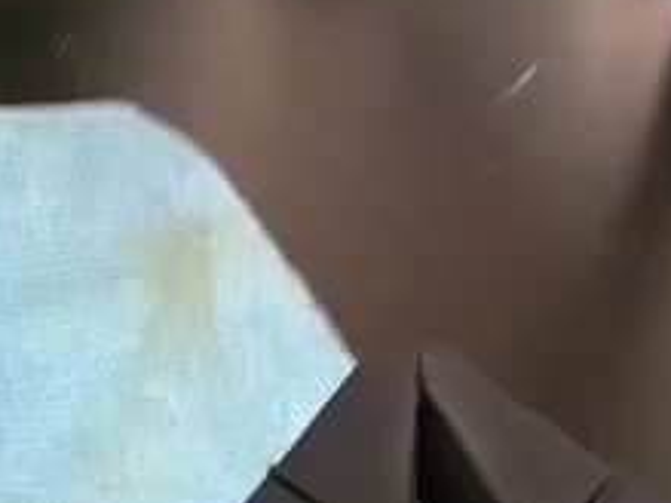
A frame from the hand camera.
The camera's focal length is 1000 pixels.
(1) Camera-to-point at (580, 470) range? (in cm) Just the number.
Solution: 8
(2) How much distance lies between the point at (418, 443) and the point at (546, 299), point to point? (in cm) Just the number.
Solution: 16
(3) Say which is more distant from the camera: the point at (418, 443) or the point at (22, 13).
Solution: point at (22, 13)
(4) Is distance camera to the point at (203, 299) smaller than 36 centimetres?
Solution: Yes.
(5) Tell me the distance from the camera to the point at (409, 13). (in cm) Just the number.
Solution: 35
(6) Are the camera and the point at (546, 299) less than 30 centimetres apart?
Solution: Yes.
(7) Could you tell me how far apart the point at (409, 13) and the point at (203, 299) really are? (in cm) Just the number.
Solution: 18
